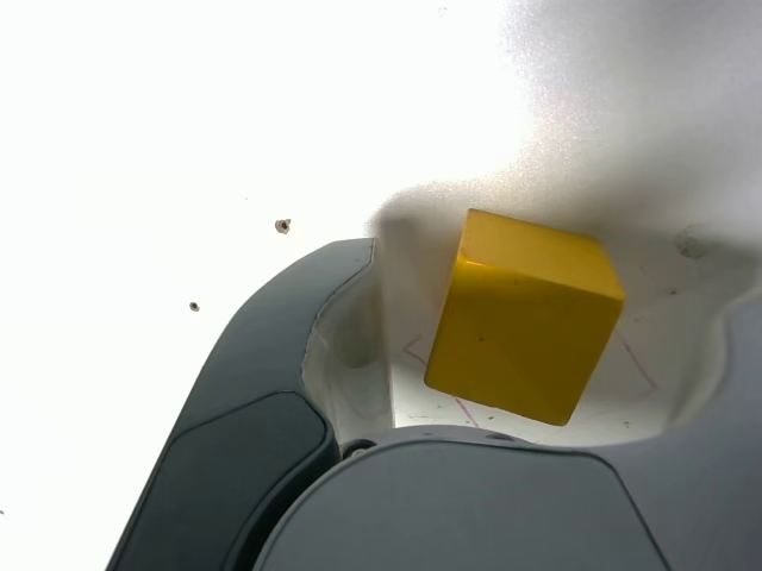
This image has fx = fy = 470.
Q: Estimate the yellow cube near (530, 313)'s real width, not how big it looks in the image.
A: 38 millimetres
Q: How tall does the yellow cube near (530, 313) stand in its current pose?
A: 41 millimetres
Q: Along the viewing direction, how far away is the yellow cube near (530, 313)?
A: 111 millimetres
